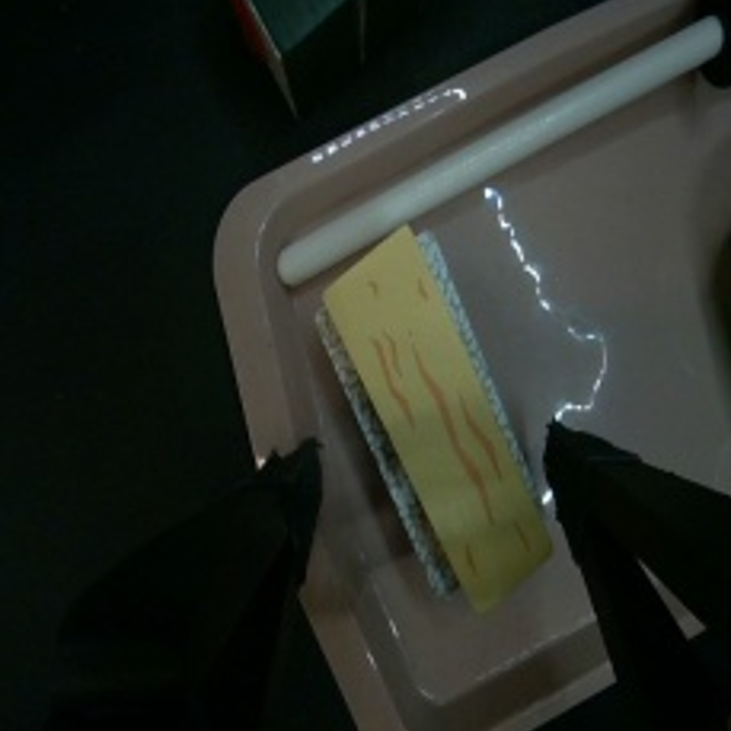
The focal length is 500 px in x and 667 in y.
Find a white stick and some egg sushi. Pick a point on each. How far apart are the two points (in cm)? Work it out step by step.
White stick: at (512, 142), depth ≈ 14.2 cm
Egg sushi: at (442, 426), depth ≈ 12.4 cm
Gap across the image ≈ 6.3 cm
Depth gap = 14.2 − 12.4 = 1.8 cm
Distance = √(gap across the image² + depth gap²) = √(6.3² + 1.8²) = 6.6 cm
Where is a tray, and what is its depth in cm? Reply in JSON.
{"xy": [272, 231], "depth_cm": 14.0}
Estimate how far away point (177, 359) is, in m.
0.147
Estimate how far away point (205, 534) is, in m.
0.093
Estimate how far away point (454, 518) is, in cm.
12.6
